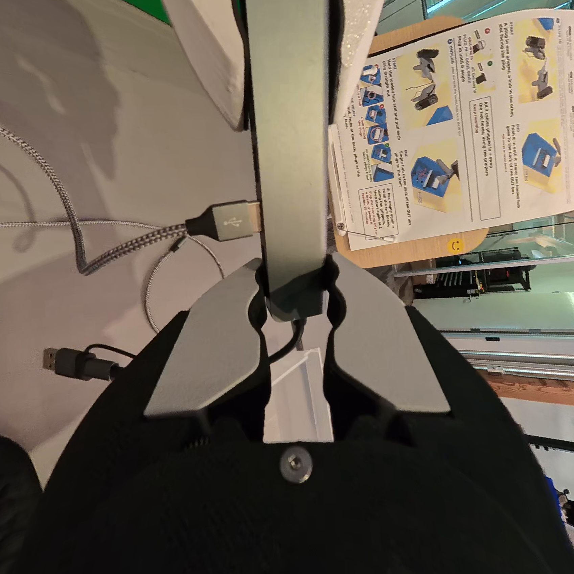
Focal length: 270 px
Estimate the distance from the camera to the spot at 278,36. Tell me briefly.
It's roughly 8.0 cm from the lens.
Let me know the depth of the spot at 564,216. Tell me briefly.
About 374.2 cm from the camera.
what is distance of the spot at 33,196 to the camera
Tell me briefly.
The depth is 24.7 cm.
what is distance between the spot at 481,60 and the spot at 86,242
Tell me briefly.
~54.7 cm
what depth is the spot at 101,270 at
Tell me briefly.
Depth: 28.7 cm.
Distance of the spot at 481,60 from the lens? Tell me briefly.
I'd say 35.2 cm.
